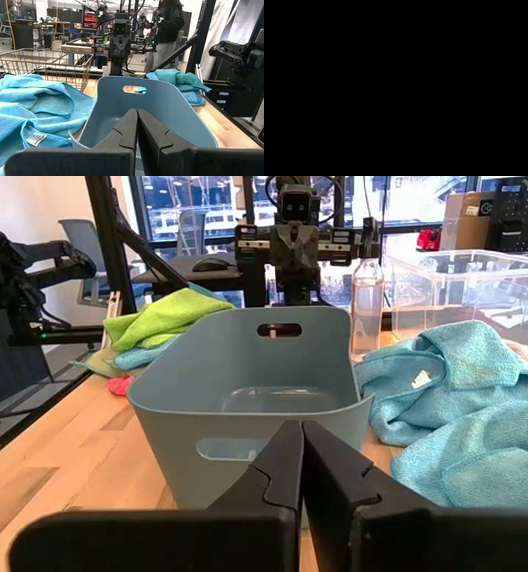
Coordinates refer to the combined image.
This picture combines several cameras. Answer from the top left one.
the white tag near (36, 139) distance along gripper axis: 0.13 m
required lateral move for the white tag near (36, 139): left
